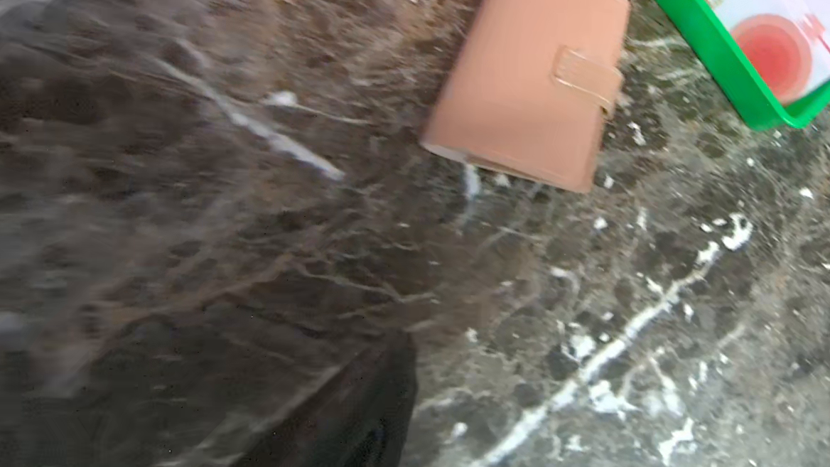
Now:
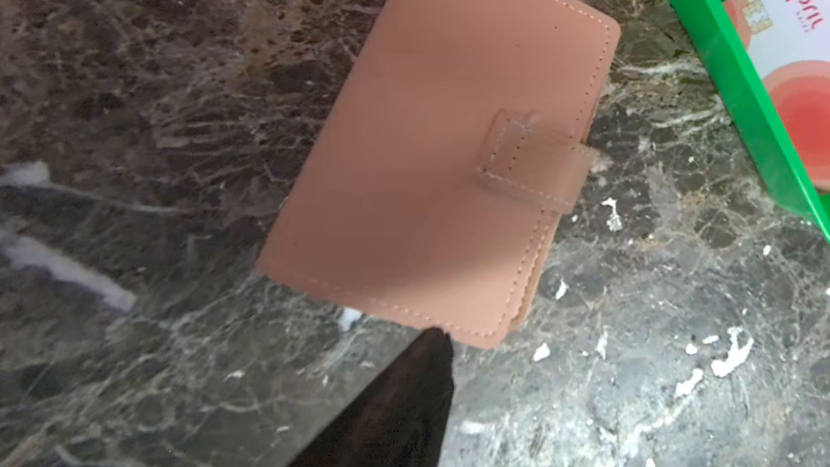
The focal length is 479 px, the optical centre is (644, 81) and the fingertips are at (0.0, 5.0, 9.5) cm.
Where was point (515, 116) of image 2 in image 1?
[572, 49]
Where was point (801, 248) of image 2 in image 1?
[775, 161]
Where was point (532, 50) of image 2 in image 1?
[578, 14]
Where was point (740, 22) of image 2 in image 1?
out of view
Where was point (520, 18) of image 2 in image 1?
out of view
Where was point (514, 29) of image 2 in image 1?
[566, 3]
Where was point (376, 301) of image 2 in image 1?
[500, 153]
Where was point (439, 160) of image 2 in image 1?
[530, 73]
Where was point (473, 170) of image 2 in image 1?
[551, 78]
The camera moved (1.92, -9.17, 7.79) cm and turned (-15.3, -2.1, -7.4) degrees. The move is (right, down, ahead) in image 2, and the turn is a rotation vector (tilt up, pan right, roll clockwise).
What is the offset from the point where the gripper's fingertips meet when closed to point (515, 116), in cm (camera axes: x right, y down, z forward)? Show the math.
In image 1: (572, 49)
Lens distortion: small
Corrected for the turn = (572, 49) rotated by (15.3, 2.1, 7.4) degrees = (600, -93)
Disparity in y = -93 − 116 = -209 px
Pixels from centre = -93 − 81 = -174 px
Depth = (focal length × move down − pixels from centre × move ahead) ÷ disparity = (479 × (-9.17) − (-174) × 7.79) ÷ (-209) = (-4392.43 − (-1355.46)) ÷ (-209) = -3036.97 ÷ (-209) = 14.5 cm
Right of the camera = (x − centre x) × depth ÷ focal length = (515 − 644) × 14.5 ÷ 479 = -3.9 cm
Down from the camera = (y − centre y) × depth ÷ focal length = (116 − 81) × 14.5 ÷ 479 = 1.1 cm
Offset = (right, down, depth) − fingertips = (-3.9, 1.1, 14.5) − (0.0, 5.0, 9.5) = (-3.9, -3.9, 5.0) cm
Would closing now pinch that exact spot? no
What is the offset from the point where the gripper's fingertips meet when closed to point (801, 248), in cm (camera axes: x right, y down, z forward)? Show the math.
In image 1: (775, 161)
Lens distortion: small
Corrected for the turn = (775, 161) rotated by (15.3, 2.1, 7.4) degrees = (789, 50)
Disparity in y = 50 − 248 = -198 px
Pixels from centre = 50 − 81 = -31 px
Depth = (focal length × move down − pixels from centre × move ahead) ÷ disparity = (479 × (-9.17) − (-31) × 7.79) ÷ (-198) = (-4392.43 − (-241.49)) ÷ (-198) = -4150.94 ÷ (-198) = 21.0 cm
Right of the camera ≈ 6.9 cm
Down from the camera ≈ 6.9 cm
Offset = (right, down, depth) − fingertips = (6.9, 6.9, 21.0) − (0.0, 5.0, 9.5) = (6.9, 1.9, 11.5) cm
Would closing now pinch that exact spot? no
